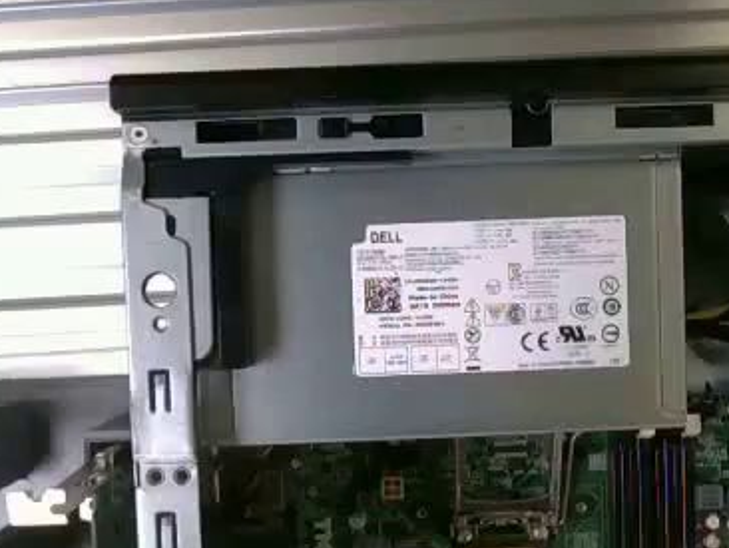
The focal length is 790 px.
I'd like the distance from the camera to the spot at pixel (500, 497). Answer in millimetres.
361 millimeters.
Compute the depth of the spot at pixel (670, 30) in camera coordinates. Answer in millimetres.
The depth is 388 millimeters.
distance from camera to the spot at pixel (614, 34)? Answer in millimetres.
Roughly 387 millimeters.
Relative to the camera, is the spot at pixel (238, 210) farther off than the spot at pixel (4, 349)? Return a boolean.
False
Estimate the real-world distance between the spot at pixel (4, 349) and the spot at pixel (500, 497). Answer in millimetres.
~247 millimeters
